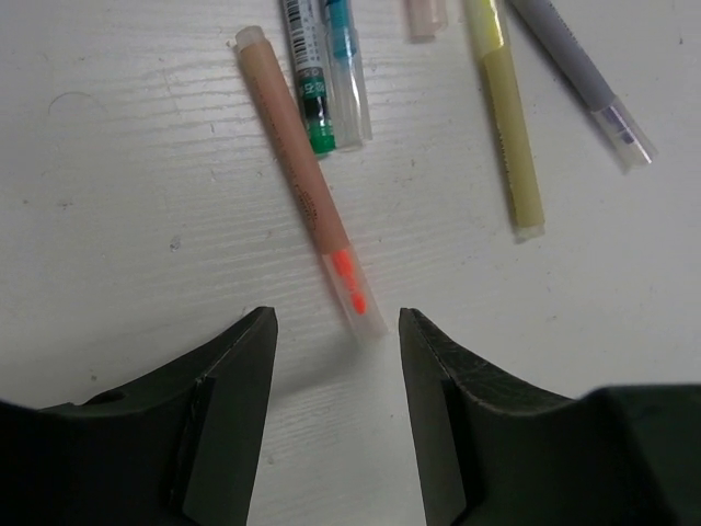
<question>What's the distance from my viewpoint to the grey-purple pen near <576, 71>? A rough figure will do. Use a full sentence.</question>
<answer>The z-distance from the camera to the grey-purple pen near <576, 71> is 19 centimeters.</answer>
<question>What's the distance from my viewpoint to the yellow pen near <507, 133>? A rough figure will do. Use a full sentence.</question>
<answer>The z-distance from the camera to the yellow pen near <507, 133> is 18 centimeters.</answer>
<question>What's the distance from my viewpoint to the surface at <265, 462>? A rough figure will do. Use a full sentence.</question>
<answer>The z-distance from the camera to the surface at <265, 462> is 16 centimeters.</answer>
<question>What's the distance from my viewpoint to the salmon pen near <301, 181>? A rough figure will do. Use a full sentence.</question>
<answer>The z-distance from the camera to the salmon pen near <301, 181> is 15 centimeters.</answer>
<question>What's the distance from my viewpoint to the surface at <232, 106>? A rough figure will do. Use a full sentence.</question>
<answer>The z-distance from the camera to the surface at <232, 106> is 15 centimeters.</answer>
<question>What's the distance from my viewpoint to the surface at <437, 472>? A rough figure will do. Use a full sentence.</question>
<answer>The z-distance from the camera to the surface at <437, 472> is 9 centimeters.</answer>
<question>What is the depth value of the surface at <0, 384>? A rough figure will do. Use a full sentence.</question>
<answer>Along the camera's viewing axis, the surface at <0, 384> is 13 centimeters out.</answer>
